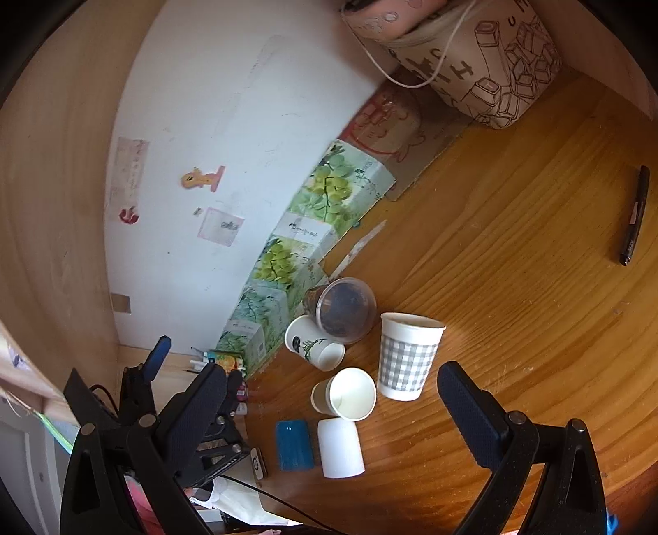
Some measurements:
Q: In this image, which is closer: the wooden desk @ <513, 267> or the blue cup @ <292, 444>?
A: The wooden desk is nearer.
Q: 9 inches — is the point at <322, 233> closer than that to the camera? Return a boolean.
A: False
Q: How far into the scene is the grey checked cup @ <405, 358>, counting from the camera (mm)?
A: Maybe 237 millimetres.
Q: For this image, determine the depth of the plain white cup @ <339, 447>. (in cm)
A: Roughly 29.8 centimetres from the viewpoint.
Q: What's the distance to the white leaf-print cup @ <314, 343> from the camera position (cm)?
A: That's 37.7 centimetres.
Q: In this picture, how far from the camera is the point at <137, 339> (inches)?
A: The camera is 23.9 inches from the point at <137, 339>.
